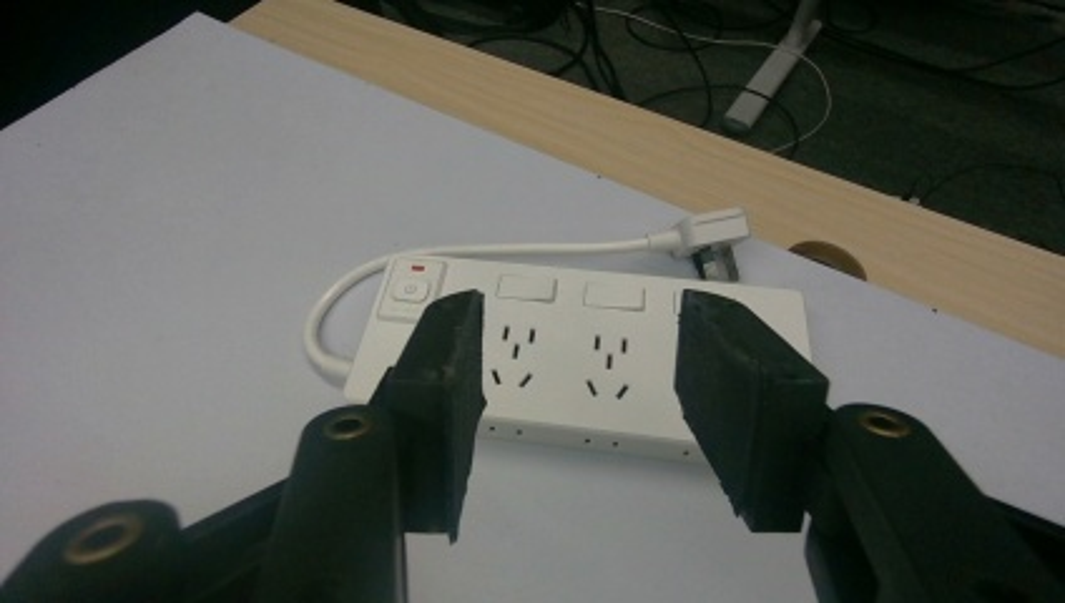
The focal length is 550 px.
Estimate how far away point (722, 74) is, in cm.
146.2
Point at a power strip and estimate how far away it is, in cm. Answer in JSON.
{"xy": [578, 322], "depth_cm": 26.5}
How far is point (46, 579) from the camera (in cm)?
4.9
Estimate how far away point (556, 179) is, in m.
0.354
